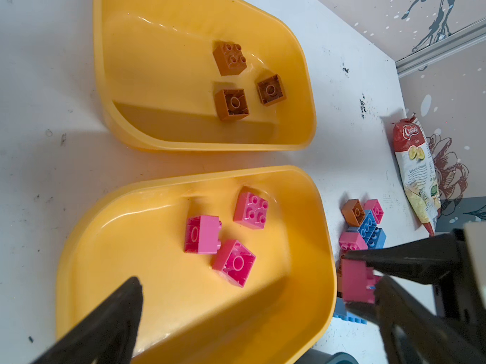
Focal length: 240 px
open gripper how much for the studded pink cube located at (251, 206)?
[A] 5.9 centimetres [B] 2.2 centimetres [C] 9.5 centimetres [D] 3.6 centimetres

D

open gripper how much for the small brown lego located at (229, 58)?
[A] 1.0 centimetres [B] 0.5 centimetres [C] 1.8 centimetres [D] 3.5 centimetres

D

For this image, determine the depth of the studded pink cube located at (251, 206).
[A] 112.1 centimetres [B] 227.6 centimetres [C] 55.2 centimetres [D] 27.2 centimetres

D

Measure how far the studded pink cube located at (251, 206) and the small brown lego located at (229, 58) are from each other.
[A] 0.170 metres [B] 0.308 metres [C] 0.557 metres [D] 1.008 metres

A

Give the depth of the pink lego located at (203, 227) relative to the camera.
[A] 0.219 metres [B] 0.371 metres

A

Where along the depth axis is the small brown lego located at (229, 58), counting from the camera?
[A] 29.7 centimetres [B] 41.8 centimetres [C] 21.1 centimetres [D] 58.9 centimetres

A

